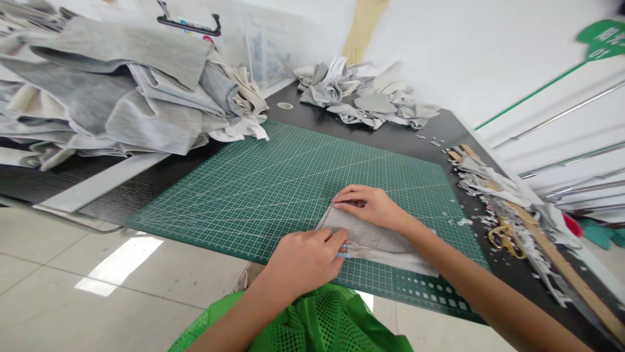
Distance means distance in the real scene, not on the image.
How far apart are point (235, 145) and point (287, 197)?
22.5cm

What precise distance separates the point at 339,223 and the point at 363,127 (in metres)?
0.520

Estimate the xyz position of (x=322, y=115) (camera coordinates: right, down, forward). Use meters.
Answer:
(0.057, -0.334, 0.640)

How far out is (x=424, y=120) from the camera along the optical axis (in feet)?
2.196

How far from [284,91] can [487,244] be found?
42.86 inches

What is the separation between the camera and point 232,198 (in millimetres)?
279

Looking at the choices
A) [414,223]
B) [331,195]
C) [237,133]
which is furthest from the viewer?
[237,133]

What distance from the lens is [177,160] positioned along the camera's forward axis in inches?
12.85

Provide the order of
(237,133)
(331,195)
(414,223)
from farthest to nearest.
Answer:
(237,133) > (331,195) > (414,223)

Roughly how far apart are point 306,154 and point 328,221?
227mm

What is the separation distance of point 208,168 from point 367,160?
1.308ft

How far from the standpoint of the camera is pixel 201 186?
0.936 ft

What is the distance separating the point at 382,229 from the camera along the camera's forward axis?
0.278 m

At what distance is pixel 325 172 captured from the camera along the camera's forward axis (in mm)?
367

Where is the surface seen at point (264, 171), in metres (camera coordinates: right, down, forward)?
(-0.099, -0.009, 0.336)

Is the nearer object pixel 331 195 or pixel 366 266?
pixel 366 266

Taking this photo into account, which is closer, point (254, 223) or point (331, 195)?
point (254, 223)

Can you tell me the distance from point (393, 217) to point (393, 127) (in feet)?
2.045

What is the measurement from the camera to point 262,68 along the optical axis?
22.06 inches

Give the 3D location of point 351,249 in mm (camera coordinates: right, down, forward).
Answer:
(63, 147, 223)

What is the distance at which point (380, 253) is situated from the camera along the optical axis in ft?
0.782

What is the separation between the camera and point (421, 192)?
382 mm
